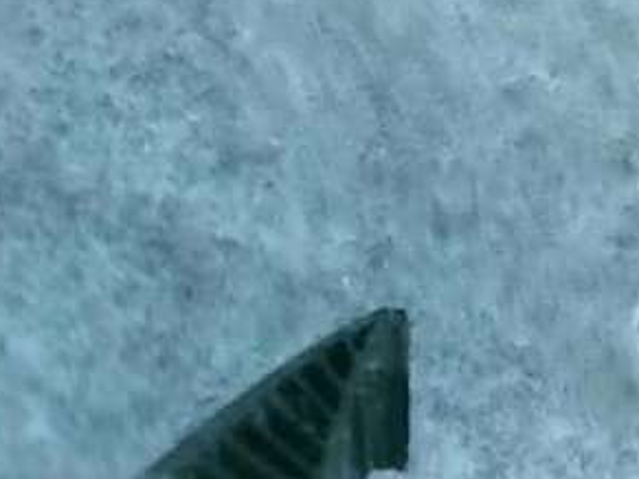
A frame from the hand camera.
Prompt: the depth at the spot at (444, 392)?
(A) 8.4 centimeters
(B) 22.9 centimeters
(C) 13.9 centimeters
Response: C

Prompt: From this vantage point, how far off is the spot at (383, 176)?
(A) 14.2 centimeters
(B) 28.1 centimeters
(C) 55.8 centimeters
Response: A

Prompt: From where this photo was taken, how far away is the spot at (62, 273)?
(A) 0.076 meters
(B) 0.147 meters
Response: B

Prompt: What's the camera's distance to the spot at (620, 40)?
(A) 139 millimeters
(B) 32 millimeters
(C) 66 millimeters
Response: A

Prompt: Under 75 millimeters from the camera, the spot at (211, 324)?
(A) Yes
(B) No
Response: B

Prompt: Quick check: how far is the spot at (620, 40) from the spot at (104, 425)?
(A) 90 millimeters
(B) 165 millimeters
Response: A

